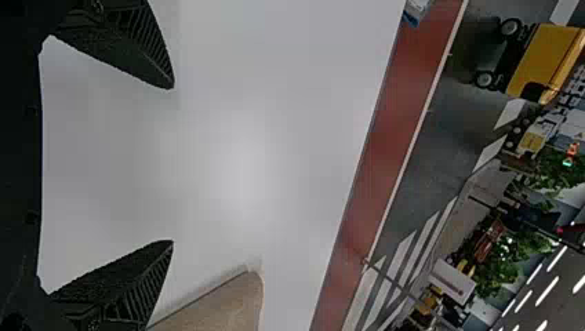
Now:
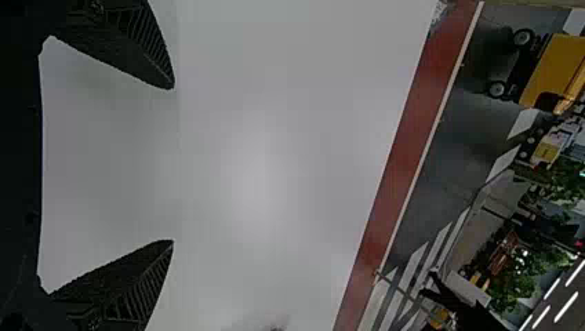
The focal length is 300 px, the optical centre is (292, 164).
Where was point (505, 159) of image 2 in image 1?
[492, 148]
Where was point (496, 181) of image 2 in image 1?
[482, 170]
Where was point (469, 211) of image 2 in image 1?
[457, 200]
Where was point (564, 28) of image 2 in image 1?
[551, 18]
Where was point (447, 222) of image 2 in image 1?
[435, 211]
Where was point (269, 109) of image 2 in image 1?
[225, 87]
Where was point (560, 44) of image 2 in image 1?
[547, 34]
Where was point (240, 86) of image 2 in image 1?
[188, 60]
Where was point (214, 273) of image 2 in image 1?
[174, 263]
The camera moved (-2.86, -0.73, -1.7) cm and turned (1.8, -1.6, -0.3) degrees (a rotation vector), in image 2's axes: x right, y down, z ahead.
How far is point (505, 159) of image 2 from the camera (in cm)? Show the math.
Same point in image 1: (492, 148)
Lens distortion: small
With the camera's turn undone = (492, 148) rotated by (-1.8, 1.6, 0.3) degrees = (504, 158)
Parallax in x = 504 - 505 = -1 px, too small to triangulate
Estimated depth ≈ 586.3 cm
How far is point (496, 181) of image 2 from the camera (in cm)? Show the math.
Same point in image 1: (482, 170)
Lens distortion: small
With the camera's turn undone = (482, 170) rotated by (-1.8, 1.6, 0.3) degrees = (494, 181)
Parallax in x = 494 - 496 = -2 px, too small to triangulate
Estimated depth ≈ 584.2 cm
